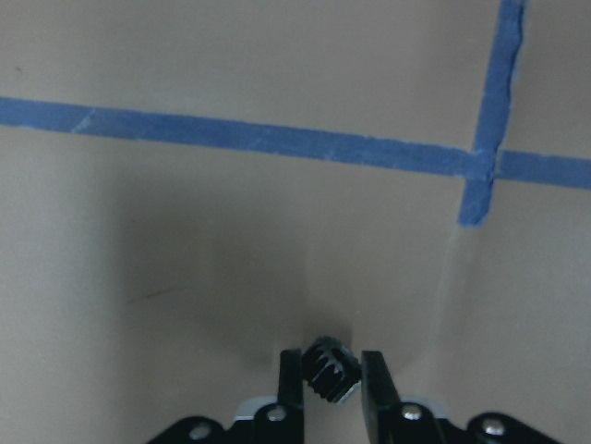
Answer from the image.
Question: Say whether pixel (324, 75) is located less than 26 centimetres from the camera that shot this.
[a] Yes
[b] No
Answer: [a] Yes

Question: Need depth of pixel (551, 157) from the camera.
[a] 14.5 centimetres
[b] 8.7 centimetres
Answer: [a] 14.5 centimetres

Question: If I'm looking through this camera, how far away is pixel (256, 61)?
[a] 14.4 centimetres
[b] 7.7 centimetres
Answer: [a] 14.4 centimetres

